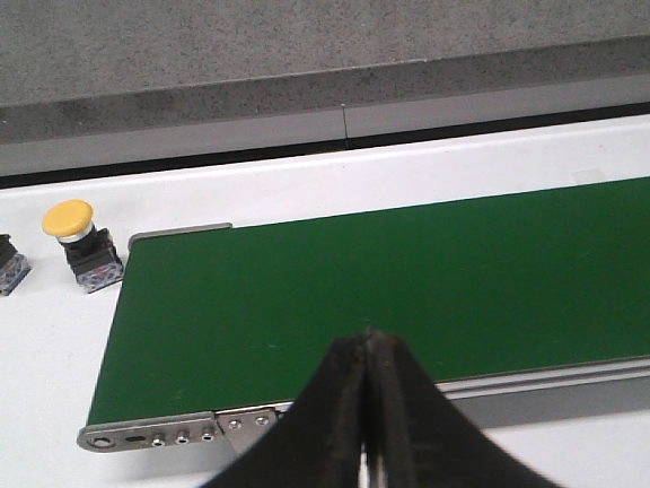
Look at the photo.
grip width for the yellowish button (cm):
3.7
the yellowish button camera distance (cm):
43.3
